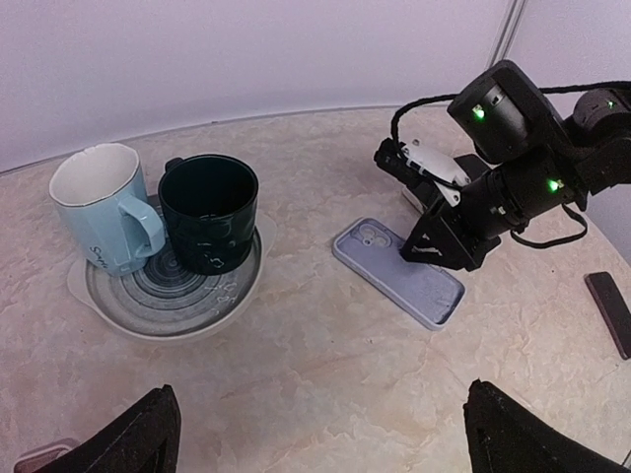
If the dark mug @ (207,191) tows the light blue mug @ (86,189) behind it, which way is the pair heading in the image, right or left?
Answer:
right
An arrow drawn on the photo from the light blue mug @ (86,189) to the dark mug @ (207,191) points which way horizontally, right or left?
Answer:
right
